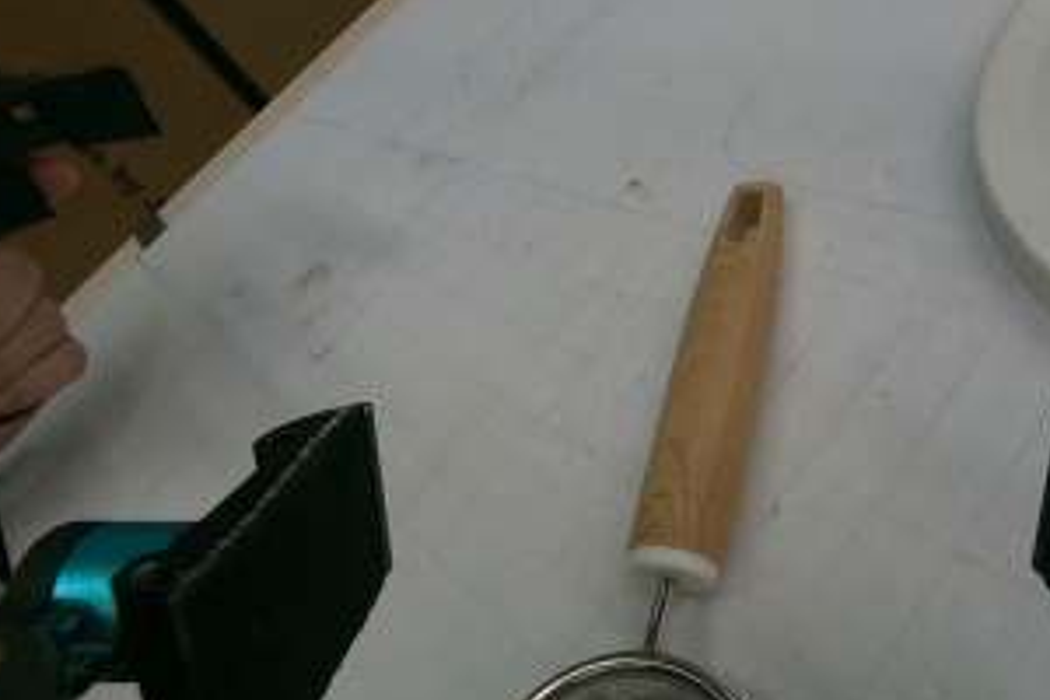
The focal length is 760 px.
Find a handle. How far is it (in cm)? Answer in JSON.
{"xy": [708, 407], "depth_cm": 17.8}
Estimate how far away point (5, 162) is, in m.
0.26
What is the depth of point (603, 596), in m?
0.18
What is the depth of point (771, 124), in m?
0.25
